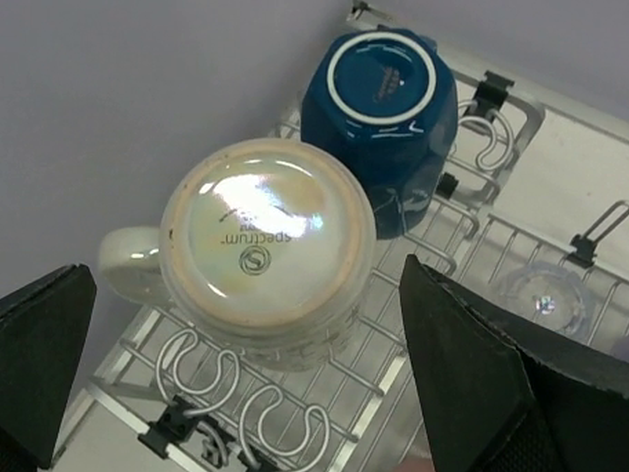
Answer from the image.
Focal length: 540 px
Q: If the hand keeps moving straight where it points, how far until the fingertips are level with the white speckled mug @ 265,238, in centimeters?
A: 5.0 cm forward.
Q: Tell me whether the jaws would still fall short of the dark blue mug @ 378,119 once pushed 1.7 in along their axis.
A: yep
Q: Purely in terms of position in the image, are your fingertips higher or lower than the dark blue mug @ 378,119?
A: In the image, the fingertips appear lower than the dark blue mug @ 378,119.
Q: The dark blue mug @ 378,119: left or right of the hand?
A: I'd say right.
